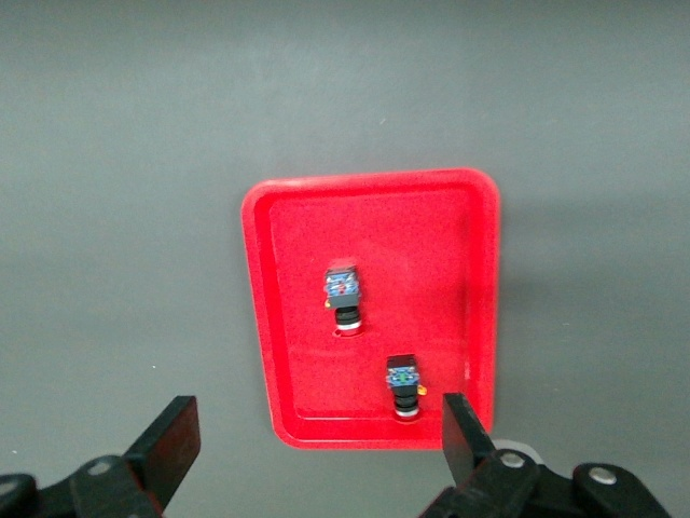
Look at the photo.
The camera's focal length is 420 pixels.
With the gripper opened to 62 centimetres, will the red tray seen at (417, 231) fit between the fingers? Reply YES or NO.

YES

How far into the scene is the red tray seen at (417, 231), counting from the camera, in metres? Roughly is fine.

0.45

